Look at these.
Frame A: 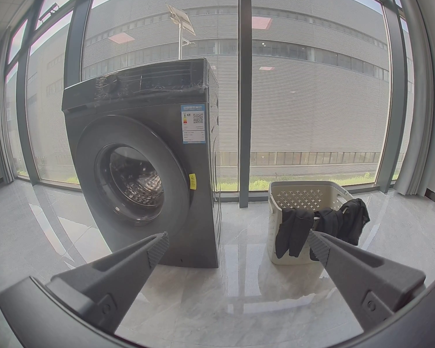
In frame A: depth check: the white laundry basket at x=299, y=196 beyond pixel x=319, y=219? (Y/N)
Y
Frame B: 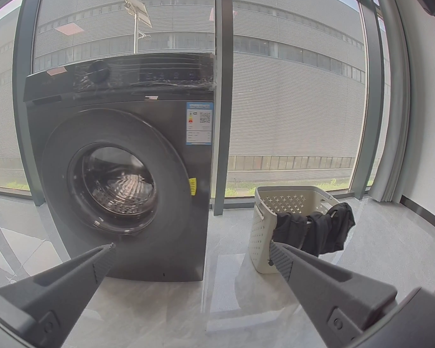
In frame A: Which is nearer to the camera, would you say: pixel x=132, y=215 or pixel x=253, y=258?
Pixel x=132, y=215 is in front.
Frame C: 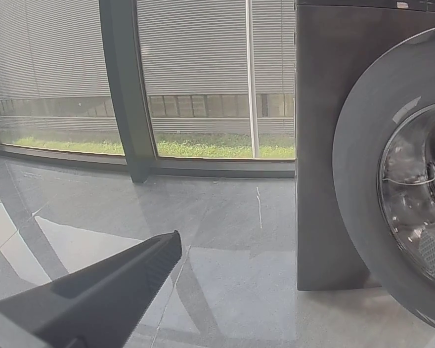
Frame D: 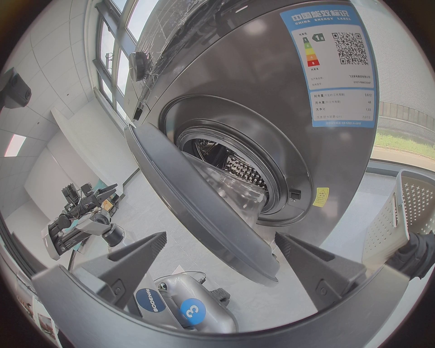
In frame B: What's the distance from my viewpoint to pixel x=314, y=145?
That's 1271 mm.
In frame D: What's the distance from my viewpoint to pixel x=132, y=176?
That's 3020 mm.
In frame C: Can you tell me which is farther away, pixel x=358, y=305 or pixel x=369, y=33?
Pixel x=358, y=305 is deeper.
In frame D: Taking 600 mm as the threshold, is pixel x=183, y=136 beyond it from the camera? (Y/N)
N
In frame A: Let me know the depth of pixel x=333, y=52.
704 mm.
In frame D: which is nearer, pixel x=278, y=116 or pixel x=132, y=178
Pretty sure it's pixel x=278, y=116.
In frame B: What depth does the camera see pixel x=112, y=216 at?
I'd say 514 mm.
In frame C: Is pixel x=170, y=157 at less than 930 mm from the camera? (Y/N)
N
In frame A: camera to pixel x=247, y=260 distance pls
Depth: 706 mm.
